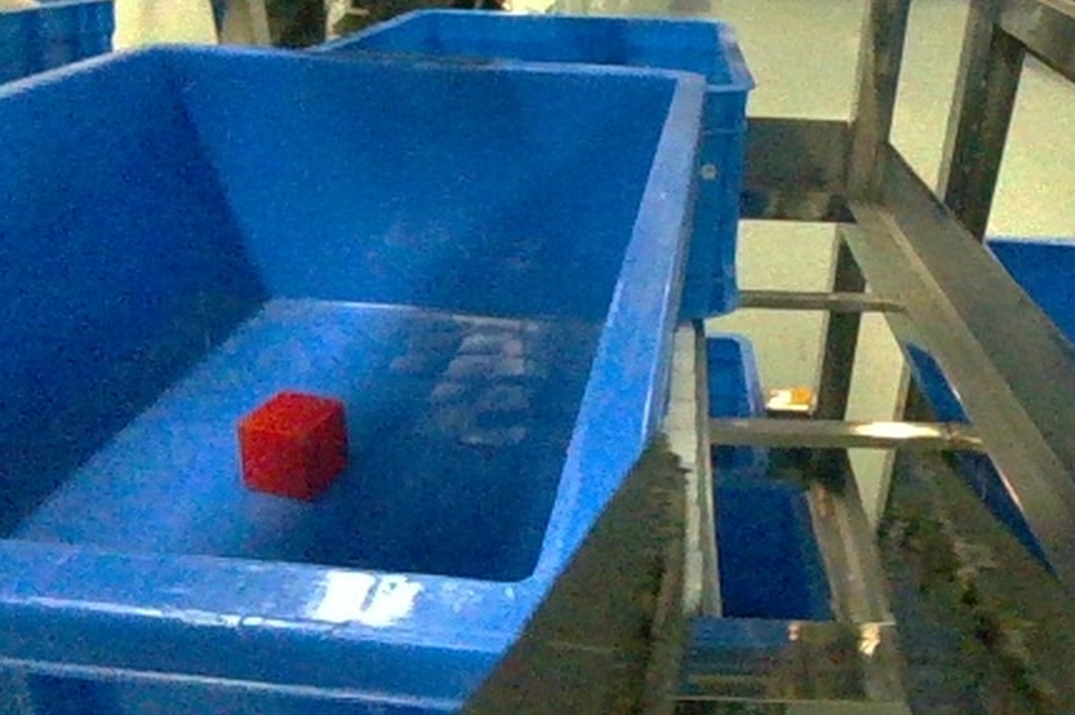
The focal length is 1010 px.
(1) i wonder if the red block is wider than 80 mm
Write 1 for yes and 0 for no.
Solution: 0
(2) What's the range from the camera to the red block? Tell me briefly.
Solution: The estimated depth of the red block from the camera is 463 mm.
